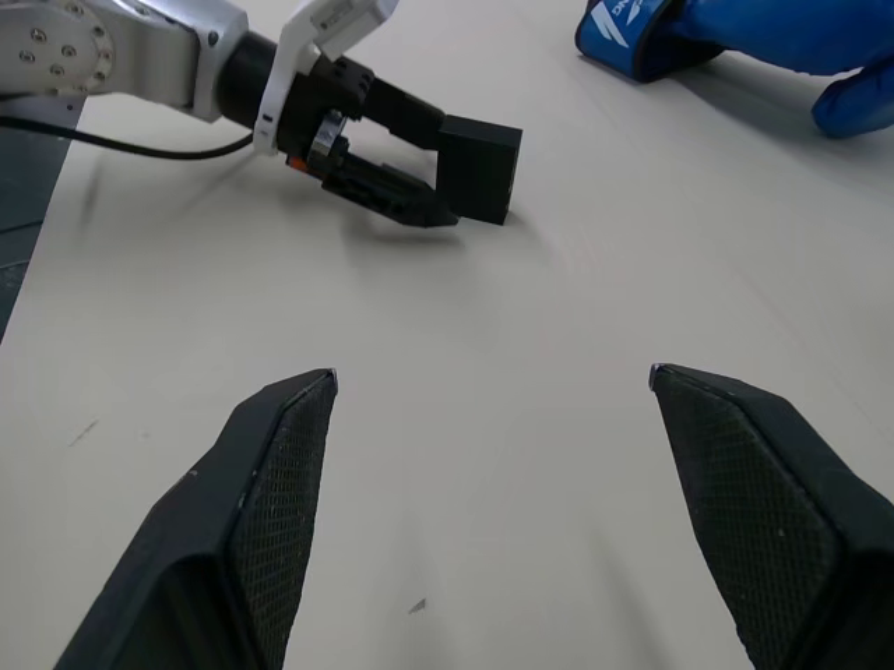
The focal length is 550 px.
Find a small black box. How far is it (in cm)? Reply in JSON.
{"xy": [477, 152], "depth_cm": 29.4}
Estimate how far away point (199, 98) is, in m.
0.288
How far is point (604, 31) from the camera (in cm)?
47.4
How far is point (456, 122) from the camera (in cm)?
30.0
